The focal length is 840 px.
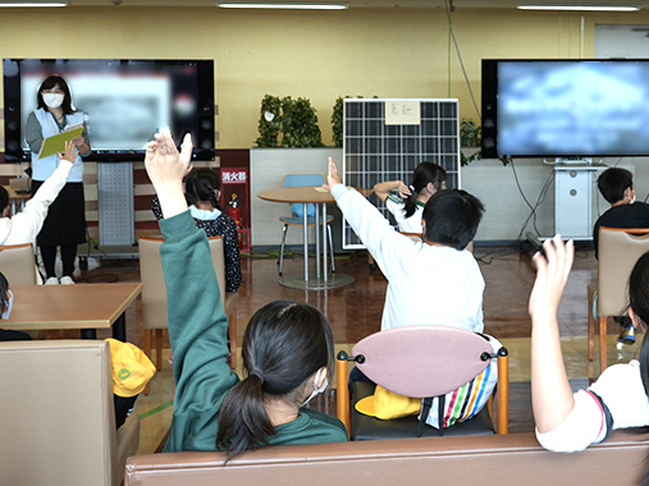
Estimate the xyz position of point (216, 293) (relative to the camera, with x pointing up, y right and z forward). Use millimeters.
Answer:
(-98, -207, 1620)

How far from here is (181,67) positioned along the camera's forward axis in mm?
7291

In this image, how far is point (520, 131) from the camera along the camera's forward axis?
7683 mm

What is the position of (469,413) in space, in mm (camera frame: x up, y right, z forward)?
(-511, 432, 2495)

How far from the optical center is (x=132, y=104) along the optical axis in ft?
23.9

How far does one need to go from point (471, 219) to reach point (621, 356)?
7.32 feet

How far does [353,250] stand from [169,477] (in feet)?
21.6

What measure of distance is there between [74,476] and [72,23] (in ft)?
24.1

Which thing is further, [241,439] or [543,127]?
[543,127]

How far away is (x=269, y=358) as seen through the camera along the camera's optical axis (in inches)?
60.2

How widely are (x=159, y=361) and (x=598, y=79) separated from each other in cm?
516

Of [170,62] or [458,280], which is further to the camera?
[170,62]

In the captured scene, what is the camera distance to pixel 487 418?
2.53 metres

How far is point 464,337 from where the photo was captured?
2238 mm

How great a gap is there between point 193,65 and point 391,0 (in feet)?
6.88

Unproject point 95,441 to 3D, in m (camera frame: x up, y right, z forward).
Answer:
(-0.52, -0.59, 2.18)

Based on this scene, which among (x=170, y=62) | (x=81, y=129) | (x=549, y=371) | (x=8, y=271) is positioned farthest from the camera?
(x=170, y=62)

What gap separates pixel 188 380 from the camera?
1.60 meters

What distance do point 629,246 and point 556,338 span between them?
9.74ft

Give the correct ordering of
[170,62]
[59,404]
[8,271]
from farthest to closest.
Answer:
1. [170,62]
2. [8,271]
3. [59,404]

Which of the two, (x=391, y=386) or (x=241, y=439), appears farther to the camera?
(x=391, y=386)

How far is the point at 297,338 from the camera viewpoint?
1535 millimetres

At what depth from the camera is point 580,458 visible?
1439 millimetres
